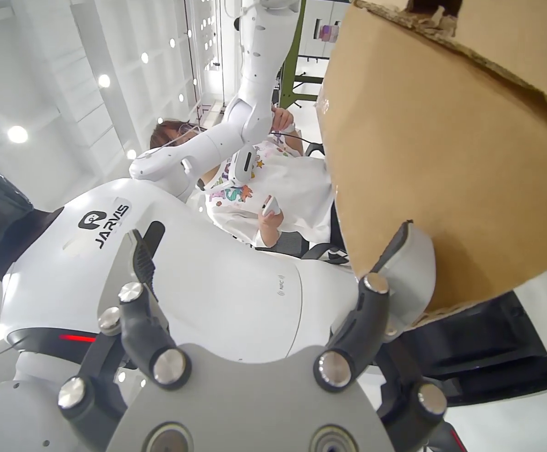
<question>Find the depth of the surface at <279, 330>. Use centimeters.</question>
<answer>About 34.6 cm</answer>
<question>depth of the surface at <27, 78>
Use centimeters.</question>
<answer>About 272.6 cm</answer>
<question>Let me check the distance from the surface at <429, 136> to the surface at <200, 250>. Use centimeters.</question>
<answer>About 31.8 cm</answer>
<question>How far off is the surface at <173, 52> from whoever took this picture in centimeters?</question>
<answer>About 535.1 cm</answer>
<question>What's the range from the camera to the surface at <143, 352> in centimeters?</question>
<answer>About 5.9 cm</answer>
